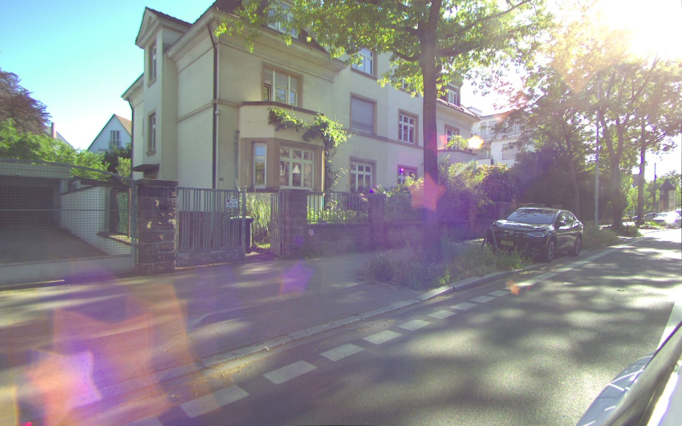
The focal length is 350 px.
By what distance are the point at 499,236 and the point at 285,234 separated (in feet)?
22.1

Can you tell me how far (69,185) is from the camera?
59.3 ft

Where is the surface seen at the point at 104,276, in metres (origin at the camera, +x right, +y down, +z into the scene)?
(-4.39, 1.22, 6.68)

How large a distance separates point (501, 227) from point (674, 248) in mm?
8944

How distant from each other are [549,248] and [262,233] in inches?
357

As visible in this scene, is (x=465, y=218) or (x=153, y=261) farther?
(x=465, y=218)

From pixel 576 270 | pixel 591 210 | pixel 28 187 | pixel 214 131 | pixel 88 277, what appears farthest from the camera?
pixel 591 210

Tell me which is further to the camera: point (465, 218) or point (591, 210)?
point (591, 210)

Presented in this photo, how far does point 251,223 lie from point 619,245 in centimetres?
1600

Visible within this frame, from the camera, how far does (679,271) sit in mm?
8982

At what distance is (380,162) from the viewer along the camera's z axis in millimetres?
19495

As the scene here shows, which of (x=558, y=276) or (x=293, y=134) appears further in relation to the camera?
(x=293, y=134)

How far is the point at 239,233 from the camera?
8.43 metres

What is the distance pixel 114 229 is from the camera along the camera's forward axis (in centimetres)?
945

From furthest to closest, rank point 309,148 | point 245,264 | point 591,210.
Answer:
point 591,210 → point 309,148 → point 245,264

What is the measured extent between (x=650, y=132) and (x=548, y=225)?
31.6m

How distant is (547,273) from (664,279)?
7.35 feet

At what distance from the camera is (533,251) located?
10.5m

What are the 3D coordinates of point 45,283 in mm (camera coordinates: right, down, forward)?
(-4901, 1201, 5939)

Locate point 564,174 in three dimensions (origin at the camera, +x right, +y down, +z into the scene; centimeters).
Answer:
(1697, -248, 2620)

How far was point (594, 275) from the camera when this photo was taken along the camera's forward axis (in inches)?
327

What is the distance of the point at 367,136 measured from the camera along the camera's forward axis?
61.4 ft

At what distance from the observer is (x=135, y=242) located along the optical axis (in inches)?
273
